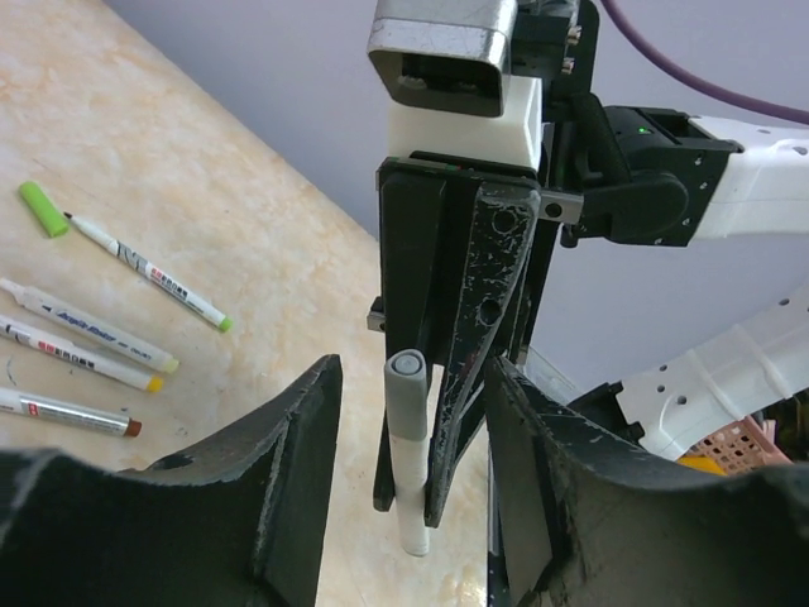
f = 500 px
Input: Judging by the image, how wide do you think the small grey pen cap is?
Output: 12mm.
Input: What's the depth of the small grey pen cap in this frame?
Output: 141mm.
